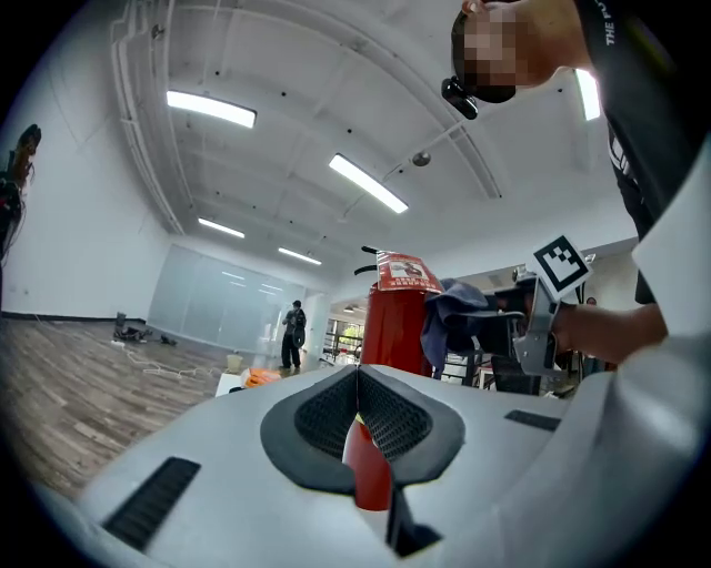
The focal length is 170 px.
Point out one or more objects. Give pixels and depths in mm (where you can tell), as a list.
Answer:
- cylinder (394,323): 249 mm
- cloth (456,315)

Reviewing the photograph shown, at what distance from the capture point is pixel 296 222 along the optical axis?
441.8 centimetres

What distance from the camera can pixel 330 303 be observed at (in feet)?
19.617

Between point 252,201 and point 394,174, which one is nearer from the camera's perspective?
point 394,174

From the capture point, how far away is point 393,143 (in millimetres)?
2031

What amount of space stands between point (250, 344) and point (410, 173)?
226.06 inches

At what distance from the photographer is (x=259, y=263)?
4811 millimetres

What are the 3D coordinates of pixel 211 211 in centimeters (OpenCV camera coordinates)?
(-423.6, -210.3, 374.5)

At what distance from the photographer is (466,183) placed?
2329 mm

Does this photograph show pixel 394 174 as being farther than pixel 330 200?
No

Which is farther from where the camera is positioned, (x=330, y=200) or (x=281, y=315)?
(x=281, y=315)

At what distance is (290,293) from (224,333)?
2332 mm

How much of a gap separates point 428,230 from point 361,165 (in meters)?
1.850

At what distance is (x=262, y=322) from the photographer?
4622 millimetres

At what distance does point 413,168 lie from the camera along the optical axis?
93.57 inches

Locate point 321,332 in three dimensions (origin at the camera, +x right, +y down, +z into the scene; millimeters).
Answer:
(-1260, 1735, 5718)

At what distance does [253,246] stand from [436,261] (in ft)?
16.852

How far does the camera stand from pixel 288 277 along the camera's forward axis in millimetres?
5298
